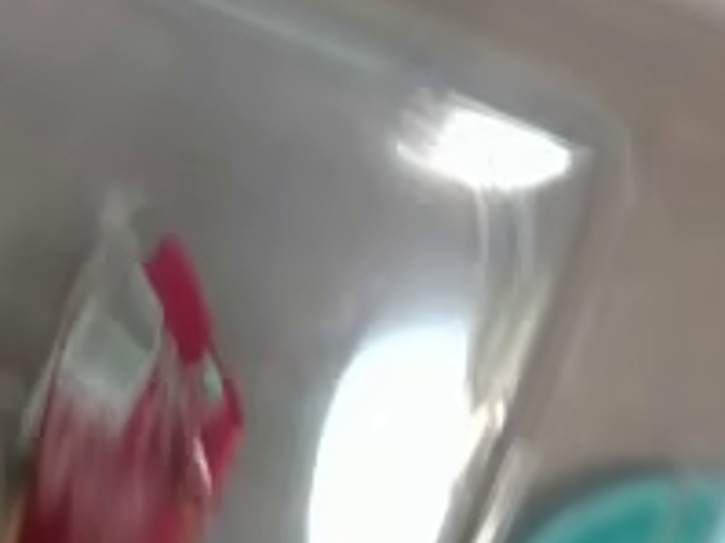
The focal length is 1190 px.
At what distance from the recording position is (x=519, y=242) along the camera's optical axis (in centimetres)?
29.0

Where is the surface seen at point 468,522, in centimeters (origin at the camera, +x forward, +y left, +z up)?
(28.4, -2.4, -5.9)

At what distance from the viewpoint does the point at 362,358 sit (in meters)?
0.28

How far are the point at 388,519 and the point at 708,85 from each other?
125mm

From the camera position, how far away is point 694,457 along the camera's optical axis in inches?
11.58

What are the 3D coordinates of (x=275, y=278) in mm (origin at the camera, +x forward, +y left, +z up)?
(283, 21, -2)

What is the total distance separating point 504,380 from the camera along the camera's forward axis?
28.8 cm

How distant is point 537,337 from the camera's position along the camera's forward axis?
0.29m

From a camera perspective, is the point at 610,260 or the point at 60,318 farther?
the point at 610,260

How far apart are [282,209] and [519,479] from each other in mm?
84

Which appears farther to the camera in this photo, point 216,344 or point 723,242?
point 723,242

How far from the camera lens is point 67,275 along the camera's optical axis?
0.28 metres

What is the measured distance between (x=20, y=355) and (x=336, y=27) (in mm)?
106

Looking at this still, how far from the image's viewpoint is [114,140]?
281 millimetres

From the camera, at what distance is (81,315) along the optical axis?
0.895ft

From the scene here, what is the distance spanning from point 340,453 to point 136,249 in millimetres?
68

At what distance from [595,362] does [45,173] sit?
0.451ft

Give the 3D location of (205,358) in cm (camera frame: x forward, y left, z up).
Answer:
(27.8, 3.7, -2.1)

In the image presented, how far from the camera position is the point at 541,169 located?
292 millimetres

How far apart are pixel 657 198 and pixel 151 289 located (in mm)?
121
